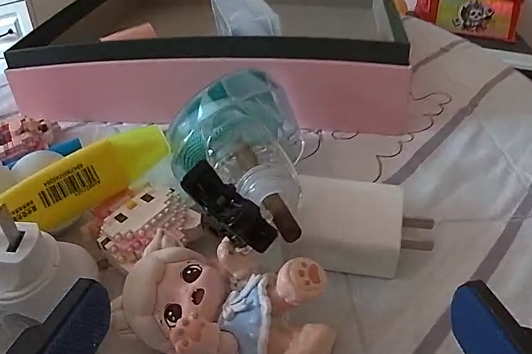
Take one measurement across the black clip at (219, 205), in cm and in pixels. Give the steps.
Physical size ≈ 3.2 cm
Endpoints: (184, 174), (268, 248)
Apparent size = √((268 - 184)² + (248 - 174)²) = 112 px
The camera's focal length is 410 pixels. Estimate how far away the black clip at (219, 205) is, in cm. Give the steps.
Depth = focal length · physical size / apparent size = 410 · 3.2 / 112 = 11.7 cm
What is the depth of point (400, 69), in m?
0.22
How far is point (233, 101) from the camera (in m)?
0.20
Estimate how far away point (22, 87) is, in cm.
25.8
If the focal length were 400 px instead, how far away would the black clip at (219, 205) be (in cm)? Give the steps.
Depth = focal length · physical size / apparent size = 400 · 3.2 / 112 = 11.4 cm
